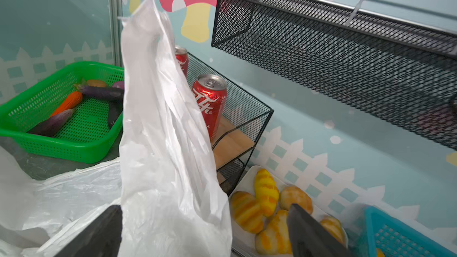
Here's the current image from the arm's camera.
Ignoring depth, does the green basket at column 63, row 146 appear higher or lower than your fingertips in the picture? higher
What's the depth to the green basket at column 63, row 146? 39.8 cm
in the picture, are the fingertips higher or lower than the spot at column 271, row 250 higher
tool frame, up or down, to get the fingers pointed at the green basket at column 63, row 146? down
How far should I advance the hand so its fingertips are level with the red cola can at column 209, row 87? 23.0 cm
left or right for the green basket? left
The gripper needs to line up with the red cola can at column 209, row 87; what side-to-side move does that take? 1.2 cm to the right
